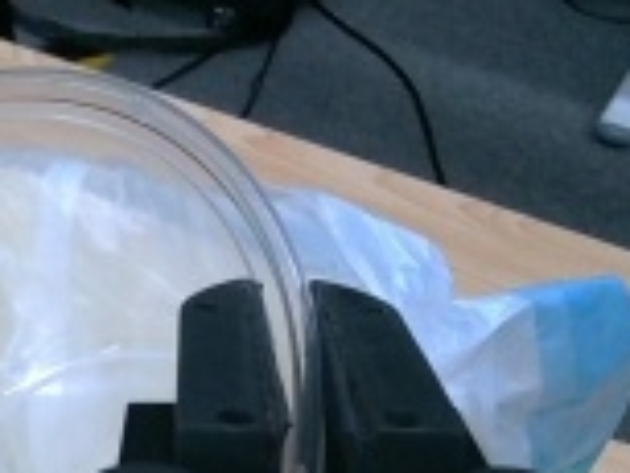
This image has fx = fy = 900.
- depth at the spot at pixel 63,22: 1.730 m
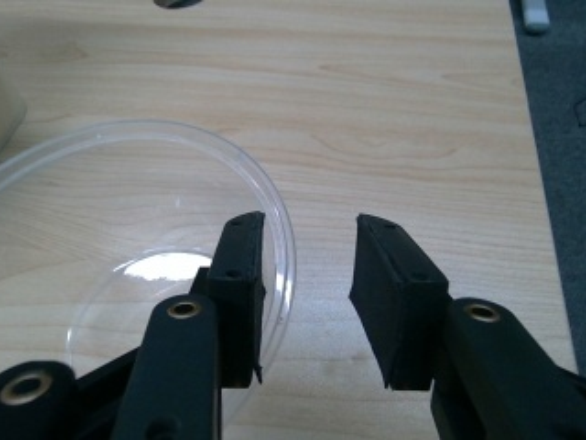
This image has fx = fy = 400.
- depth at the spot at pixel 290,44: 0.276 m
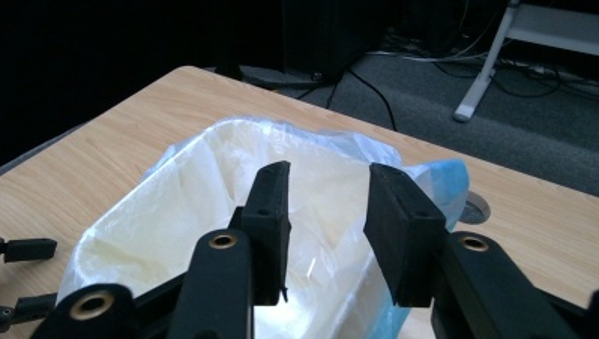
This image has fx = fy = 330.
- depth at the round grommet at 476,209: 0.366 m
